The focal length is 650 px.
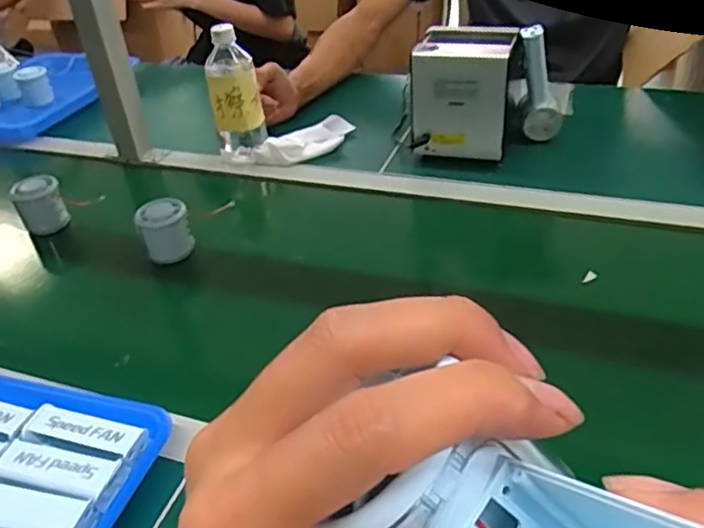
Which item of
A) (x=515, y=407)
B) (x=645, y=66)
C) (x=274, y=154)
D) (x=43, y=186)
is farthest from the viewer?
(x=645, y=66)

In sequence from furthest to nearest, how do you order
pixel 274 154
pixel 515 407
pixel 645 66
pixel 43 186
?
1. pixel 645 66
2. pixel 274 154
3. pixel 43 186
4. pixel 515 407

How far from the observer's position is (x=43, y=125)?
3.570 feet

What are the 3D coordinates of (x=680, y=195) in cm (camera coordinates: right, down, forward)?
(45.5, -9.5, 90.3)

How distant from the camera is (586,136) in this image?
0.974m

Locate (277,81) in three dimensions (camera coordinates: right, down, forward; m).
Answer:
(-0.113, -0.278, 0.995)

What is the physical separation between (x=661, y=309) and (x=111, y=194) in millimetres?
1016

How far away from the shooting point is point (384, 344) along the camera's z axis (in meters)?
0.148

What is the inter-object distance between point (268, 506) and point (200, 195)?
0.975 meters

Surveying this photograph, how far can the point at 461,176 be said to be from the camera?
2.992 feet

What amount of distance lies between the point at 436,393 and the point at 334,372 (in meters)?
0.027

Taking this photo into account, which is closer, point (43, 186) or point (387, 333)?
point (387, 333)

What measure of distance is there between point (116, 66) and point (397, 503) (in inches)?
34.72

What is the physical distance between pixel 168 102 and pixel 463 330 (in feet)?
4.388

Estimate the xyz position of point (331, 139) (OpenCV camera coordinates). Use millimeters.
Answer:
(-30, -187, 975)

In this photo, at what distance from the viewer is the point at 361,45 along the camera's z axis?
46.24 inches

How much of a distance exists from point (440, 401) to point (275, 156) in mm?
837

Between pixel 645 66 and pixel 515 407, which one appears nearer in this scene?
pixel 515 407

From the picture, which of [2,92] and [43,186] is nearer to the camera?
[43,186]

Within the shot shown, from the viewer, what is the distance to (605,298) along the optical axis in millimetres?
1322

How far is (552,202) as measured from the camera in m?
0.838

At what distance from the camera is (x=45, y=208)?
82.8 cm

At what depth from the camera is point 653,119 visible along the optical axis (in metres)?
0.994
